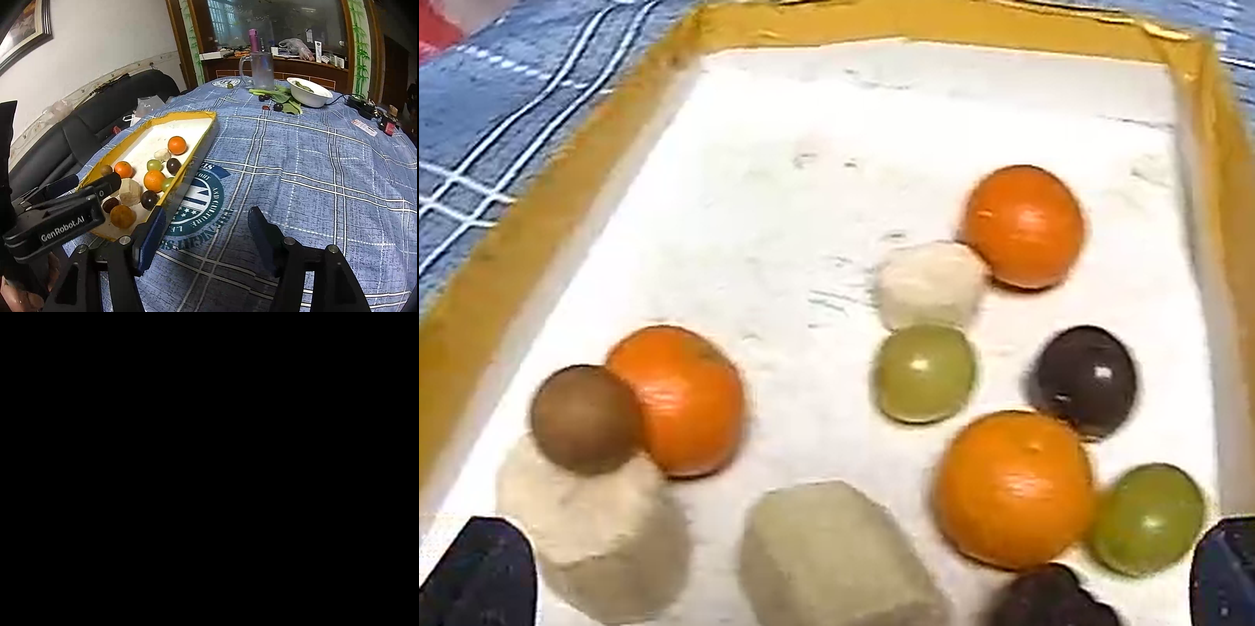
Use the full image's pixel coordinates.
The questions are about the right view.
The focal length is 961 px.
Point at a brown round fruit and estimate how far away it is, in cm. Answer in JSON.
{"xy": [586, 416], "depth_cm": 17.8}
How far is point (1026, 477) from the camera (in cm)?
19.3
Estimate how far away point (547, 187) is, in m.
0.253
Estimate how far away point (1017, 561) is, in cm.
19.4
